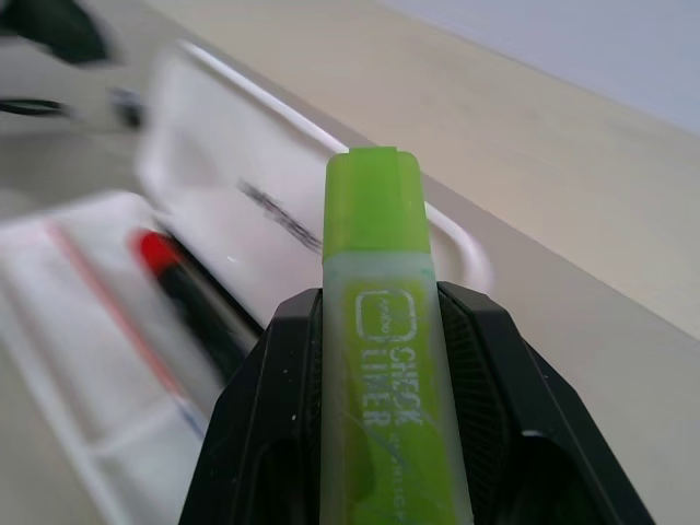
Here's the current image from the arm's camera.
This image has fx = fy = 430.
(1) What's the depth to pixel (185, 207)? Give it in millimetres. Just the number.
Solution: 272
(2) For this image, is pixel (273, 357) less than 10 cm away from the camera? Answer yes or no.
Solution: yes
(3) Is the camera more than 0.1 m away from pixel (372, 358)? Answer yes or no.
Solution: no
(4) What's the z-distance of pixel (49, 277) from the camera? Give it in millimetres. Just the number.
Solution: 227
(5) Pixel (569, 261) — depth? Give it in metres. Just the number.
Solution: 0.310
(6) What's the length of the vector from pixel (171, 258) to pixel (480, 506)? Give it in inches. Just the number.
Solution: 8.5
